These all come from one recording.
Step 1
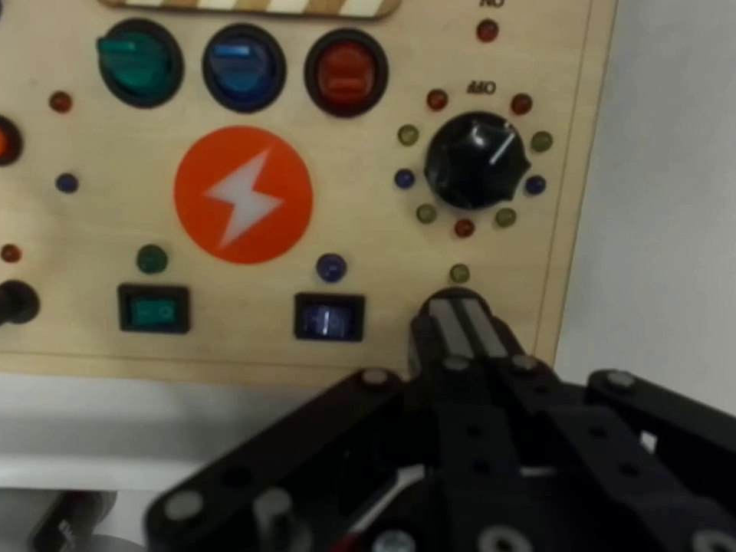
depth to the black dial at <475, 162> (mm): 143
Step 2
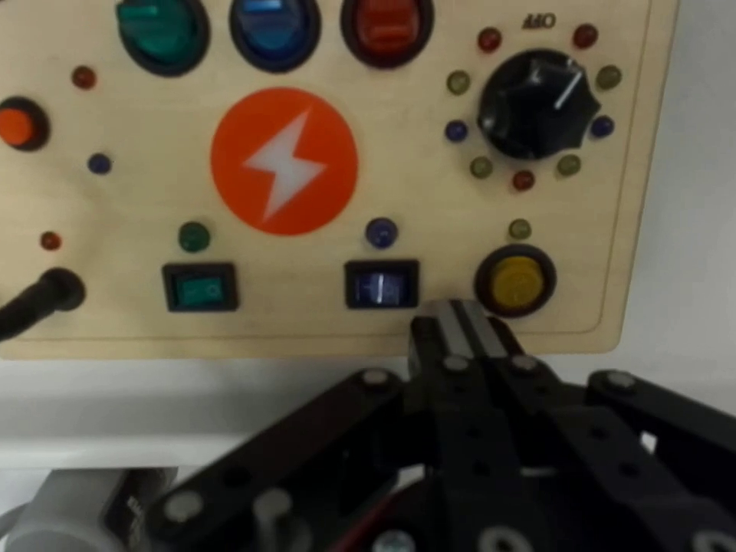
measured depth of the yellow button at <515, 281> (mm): 156
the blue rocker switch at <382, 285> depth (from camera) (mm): 160
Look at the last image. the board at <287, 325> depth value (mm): 167
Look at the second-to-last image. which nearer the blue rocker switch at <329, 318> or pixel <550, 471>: pixel <550, 471>
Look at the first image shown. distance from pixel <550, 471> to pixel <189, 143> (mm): 121
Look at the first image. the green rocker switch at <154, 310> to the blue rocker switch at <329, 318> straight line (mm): 52
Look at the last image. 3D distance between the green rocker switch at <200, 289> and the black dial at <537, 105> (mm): 102
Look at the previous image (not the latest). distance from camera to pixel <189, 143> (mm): 155
